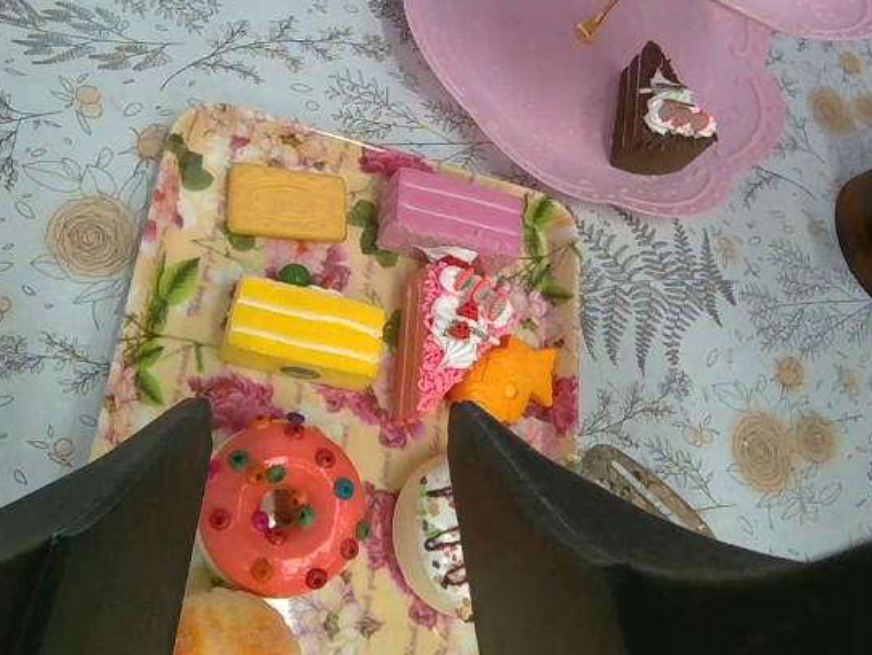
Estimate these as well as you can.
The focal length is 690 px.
A graduated filter darkens the photo progressively toward its top edge. Which of the yellow cake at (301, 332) or the sugared bun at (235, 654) gets darkened more?
the yellow cake

Which direction, left or right, would the orange fish travel in this view if relocated farther from the gripper on the same side?
right

Of two statements, 'the sugared bun is left of the centre' and 'the sugared bun is right of the centre', which is true, the second or the first?
the first

If a zoomed-in crop is centered on the orange fish and I want it on the red doughnut instead, which way do I slide the crop, right or left?
left

With pixel x increasing to the right, is the image centre's x minus the yellow cake's x-coordinate negative or positive?
positive

Going from the top of the image toward the bottom, which do you get to later: the sugared bun or the orange fish?
the sugared bun

